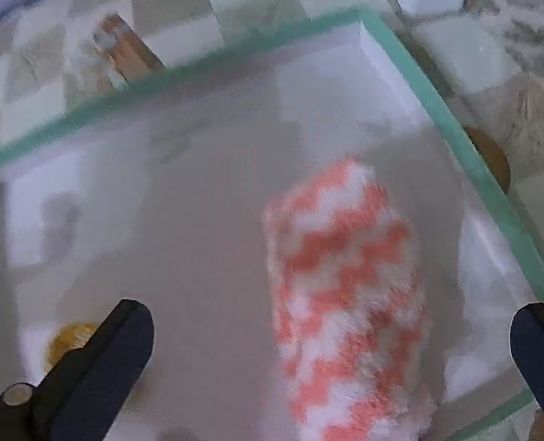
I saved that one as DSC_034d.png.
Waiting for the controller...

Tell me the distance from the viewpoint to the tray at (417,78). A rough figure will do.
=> 22 cm.
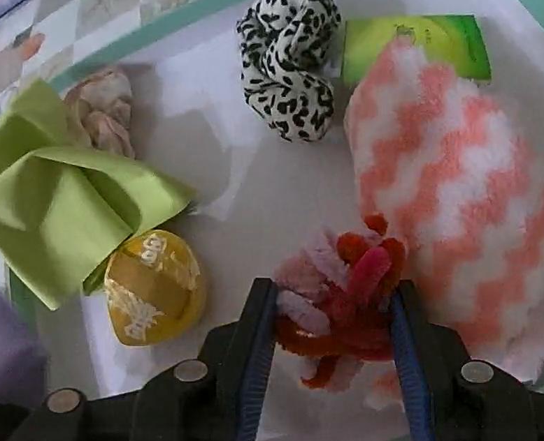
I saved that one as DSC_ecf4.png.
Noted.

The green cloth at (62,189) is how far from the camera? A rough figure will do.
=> 18 cm.
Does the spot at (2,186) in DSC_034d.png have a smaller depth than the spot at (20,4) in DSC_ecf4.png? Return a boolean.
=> True
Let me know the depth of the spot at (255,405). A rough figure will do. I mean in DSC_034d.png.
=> 19 cm.
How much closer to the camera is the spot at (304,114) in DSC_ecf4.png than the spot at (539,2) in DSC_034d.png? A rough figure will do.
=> 9 cm.
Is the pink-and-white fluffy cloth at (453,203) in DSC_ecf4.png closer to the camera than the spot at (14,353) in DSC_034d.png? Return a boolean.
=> True
